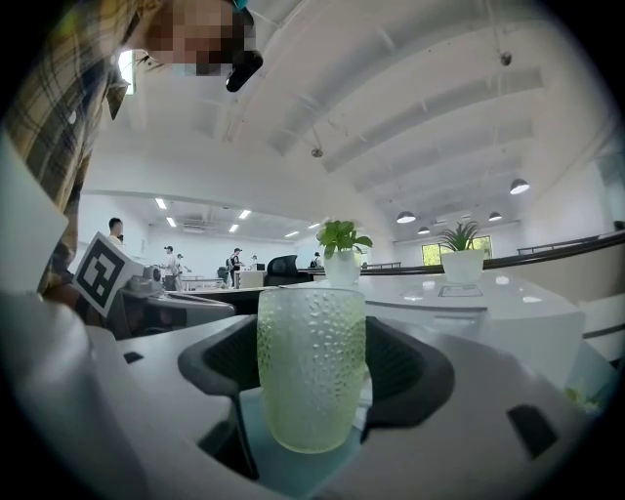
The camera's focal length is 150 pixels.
cup visible? Write 1 for yes and 0 for no.
=> 1
